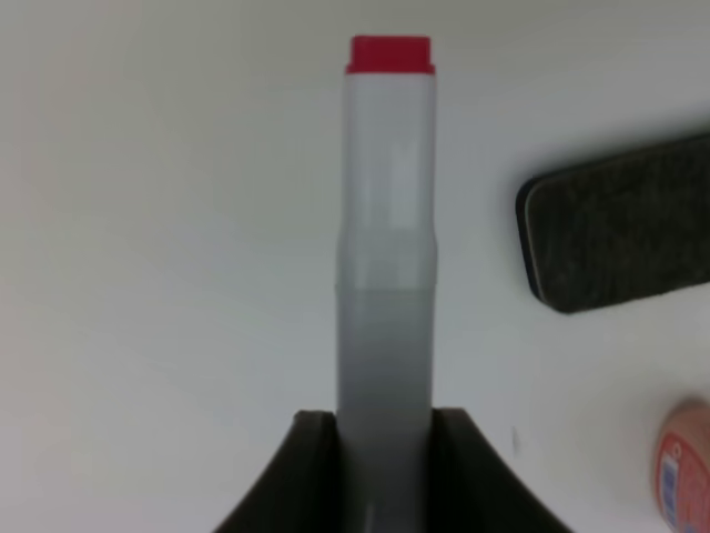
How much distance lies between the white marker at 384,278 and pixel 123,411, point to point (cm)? 20.4 centimetres
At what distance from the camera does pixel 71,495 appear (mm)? 274 millimetres
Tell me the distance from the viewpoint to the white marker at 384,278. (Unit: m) 0.095 metres
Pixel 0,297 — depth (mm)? 254 millimetres
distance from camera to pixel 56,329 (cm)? 25.8 centimetres
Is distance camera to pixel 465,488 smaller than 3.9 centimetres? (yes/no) No
